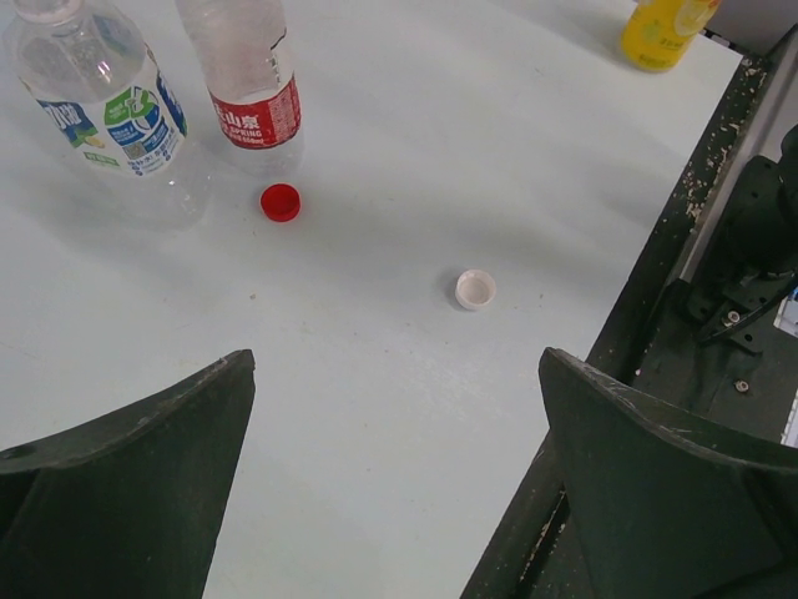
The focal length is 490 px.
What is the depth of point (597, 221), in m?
0.44
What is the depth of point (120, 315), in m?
0.38
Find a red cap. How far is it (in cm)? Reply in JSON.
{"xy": [281, 202], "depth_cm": 41.0}
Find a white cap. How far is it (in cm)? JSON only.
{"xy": [475, 292], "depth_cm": 39.8}
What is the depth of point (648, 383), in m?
0.38
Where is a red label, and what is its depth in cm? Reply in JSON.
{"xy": [258, 125], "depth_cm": 35.5}
